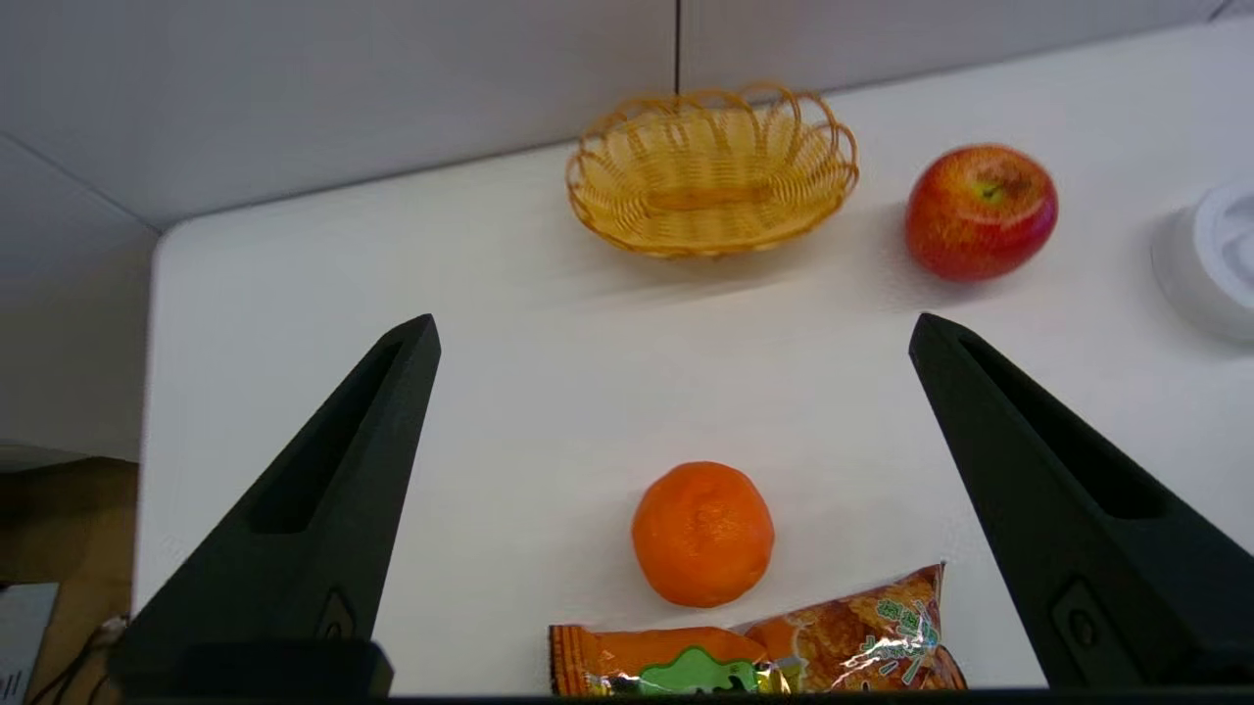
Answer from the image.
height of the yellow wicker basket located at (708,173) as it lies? Its top is 0.048 m up.
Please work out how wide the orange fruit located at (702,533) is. The orange fruit located at (702,533): about 0.071 m.
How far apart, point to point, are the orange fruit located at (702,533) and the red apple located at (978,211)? 0.244 m
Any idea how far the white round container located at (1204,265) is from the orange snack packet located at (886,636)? 0.304 m
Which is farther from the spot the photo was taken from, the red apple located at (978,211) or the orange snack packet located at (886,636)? Looks like the red apple.
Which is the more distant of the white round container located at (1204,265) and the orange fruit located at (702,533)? The white round container is further away.
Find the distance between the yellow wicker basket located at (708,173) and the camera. Its depth is about 0.434 m.
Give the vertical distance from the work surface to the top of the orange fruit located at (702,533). Its top is 0.074 m up.
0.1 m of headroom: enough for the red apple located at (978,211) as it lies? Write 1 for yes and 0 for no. 1
